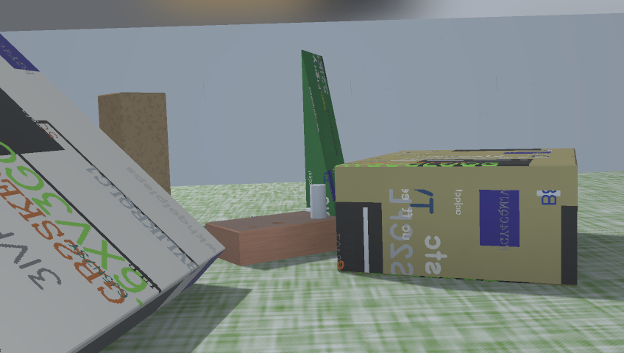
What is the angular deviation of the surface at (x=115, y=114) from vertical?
0°
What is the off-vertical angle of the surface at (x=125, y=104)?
0°
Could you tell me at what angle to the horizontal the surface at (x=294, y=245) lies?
90°
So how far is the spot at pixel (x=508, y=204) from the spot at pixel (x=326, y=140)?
22.2 centimeters
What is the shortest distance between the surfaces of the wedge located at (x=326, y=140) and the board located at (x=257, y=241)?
7.6 centimeters
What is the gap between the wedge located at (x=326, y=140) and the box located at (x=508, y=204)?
5.9 centimeters
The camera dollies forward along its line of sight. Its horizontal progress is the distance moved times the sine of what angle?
85°
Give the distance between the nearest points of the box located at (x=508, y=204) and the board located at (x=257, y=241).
1.5 centimeters
